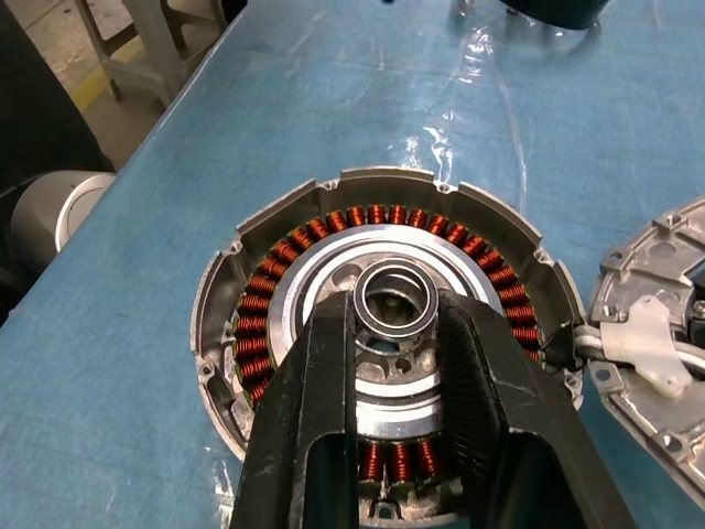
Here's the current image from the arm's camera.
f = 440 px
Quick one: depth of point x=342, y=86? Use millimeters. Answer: about 225 mm
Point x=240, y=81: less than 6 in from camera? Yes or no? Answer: no
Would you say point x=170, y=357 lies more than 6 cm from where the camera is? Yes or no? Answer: yes
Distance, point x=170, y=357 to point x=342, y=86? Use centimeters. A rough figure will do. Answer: about 16 cm
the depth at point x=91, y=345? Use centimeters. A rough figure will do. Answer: about 15 cm
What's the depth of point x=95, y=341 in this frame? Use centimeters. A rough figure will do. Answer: about 15 cm
